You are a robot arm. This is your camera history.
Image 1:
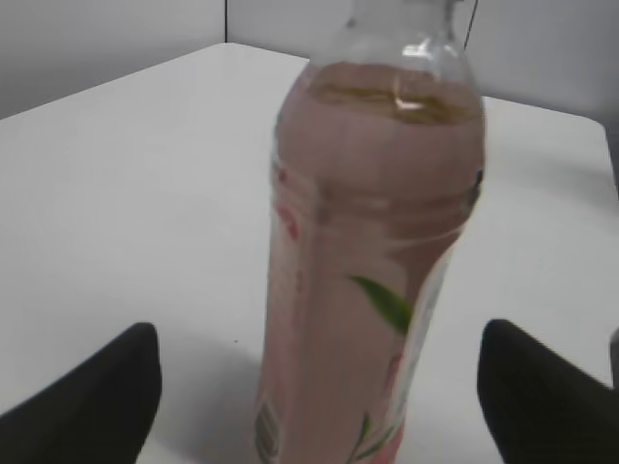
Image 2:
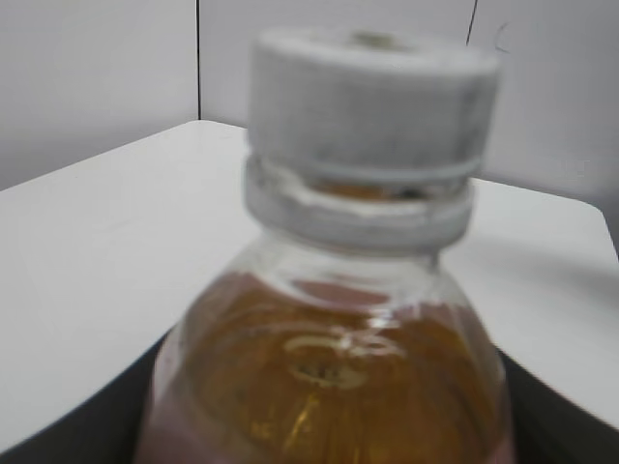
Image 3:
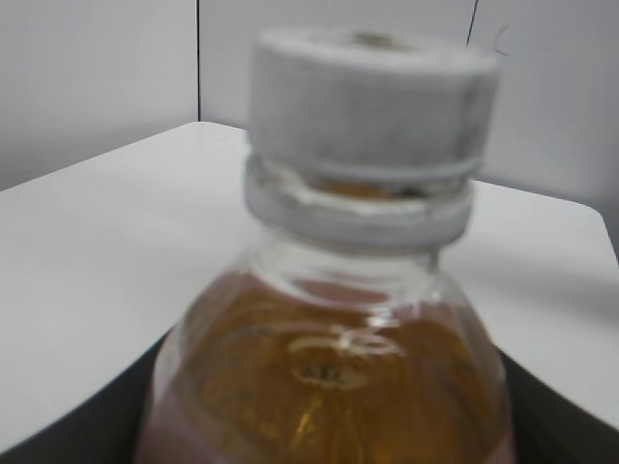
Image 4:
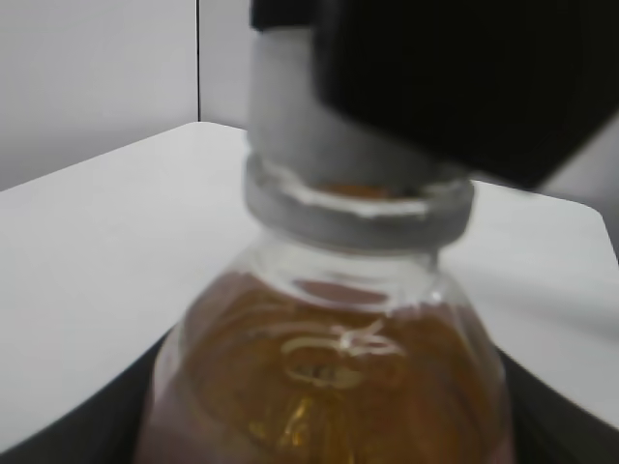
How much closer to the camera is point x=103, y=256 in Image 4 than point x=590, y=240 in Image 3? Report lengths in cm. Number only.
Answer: 11.2
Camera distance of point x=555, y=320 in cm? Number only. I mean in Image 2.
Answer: 37.5
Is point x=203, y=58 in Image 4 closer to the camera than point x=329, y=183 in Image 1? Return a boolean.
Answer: False
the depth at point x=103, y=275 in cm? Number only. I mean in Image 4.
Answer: 37.6
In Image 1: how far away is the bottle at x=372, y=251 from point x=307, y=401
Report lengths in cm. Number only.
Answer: 5.9
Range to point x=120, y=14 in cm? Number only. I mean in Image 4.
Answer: 60.3
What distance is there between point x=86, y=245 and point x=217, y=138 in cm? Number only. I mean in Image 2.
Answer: 31.9
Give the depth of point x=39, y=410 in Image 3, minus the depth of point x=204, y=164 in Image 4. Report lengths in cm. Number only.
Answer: -34.7
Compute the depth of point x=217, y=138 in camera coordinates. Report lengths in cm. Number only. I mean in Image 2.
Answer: 69.3
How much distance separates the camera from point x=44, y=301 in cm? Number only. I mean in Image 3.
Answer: 34.2
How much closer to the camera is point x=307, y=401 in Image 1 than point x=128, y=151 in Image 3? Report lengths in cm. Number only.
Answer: 47.5
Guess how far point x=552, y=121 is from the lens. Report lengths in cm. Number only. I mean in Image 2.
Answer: 58.4
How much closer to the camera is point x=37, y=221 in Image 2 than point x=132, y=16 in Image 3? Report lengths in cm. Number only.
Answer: 18.2
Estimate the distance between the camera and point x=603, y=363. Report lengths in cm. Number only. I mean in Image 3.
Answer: 33.8
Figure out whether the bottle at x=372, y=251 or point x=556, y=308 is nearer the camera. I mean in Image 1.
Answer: bottle at x=372, y=251
